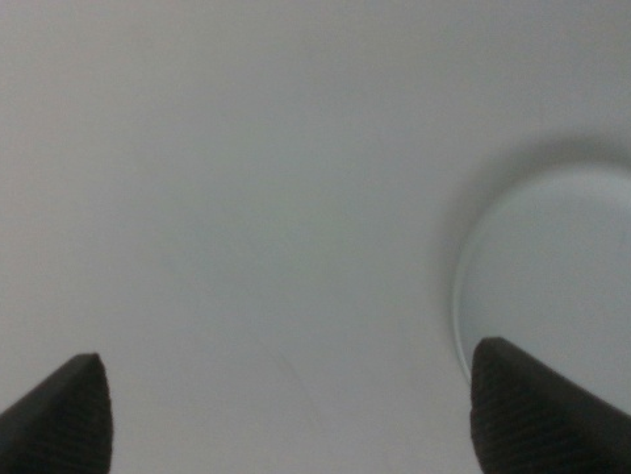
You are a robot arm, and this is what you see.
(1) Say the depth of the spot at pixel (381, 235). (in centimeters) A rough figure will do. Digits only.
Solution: 40
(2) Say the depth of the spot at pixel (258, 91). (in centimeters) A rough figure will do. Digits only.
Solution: 42
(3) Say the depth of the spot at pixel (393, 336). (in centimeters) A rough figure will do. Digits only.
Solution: 39
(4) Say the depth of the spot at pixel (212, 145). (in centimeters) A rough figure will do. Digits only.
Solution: 41
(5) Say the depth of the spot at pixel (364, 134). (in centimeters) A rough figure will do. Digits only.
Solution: 42
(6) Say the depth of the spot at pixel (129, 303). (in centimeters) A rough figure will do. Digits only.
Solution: 38
